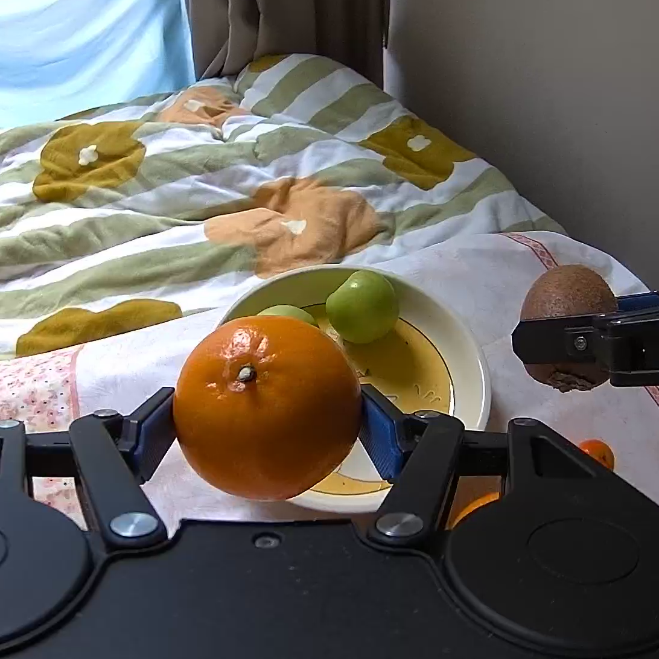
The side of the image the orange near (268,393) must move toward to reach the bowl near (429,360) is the right.
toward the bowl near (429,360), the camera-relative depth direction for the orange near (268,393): farther
